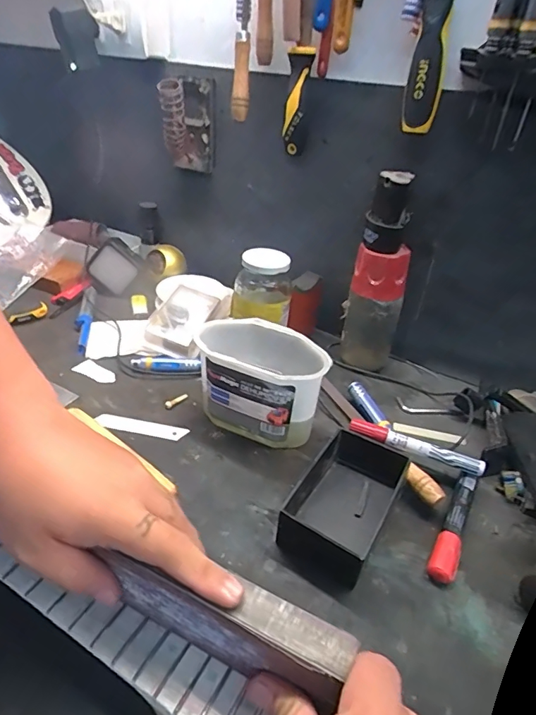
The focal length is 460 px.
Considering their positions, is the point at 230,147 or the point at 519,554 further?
the point at 230,147

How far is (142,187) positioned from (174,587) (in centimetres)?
62.9

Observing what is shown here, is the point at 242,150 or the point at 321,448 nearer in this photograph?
the point at 321,448

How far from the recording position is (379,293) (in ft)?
1.84

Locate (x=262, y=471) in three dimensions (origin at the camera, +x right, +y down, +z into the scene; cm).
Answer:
(-0.6, 11.6, 46.7)

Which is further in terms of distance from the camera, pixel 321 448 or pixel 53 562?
pixel 321 448

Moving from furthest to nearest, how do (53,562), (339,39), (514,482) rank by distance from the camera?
(339,39)
(514,482)
(53,562)

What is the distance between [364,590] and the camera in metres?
0.36

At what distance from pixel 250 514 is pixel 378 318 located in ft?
0.97

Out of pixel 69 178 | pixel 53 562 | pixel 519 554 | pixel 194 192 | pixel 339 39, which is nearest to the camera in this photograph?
pixel 53 562

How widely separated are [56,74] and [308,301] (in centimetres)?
60.8

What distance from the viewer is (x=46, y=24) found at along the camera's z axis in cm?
76.8

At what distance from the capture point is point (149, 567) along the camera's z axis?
27.8 centimetres

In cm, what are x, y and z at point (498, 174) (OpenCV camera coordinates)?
(25.1, -19.9, 49.9)

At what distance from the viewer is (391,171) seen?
52.0cm

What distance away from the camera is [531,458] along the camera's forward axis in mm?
463

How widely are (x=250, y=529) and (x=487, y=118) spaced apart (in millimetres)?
469

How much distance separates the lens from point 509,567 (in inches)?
15.22

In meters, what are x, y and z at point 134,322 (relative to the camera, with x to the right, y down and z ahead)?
(-0.198, -0.052, 0.679)

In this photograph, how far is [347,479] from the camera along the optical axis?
1.520ft

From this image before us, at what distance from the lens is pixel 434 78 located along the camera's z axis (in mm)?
482

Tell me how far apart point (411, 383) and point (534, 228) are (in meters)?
0.23

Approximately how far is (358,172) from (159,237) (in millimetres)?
361
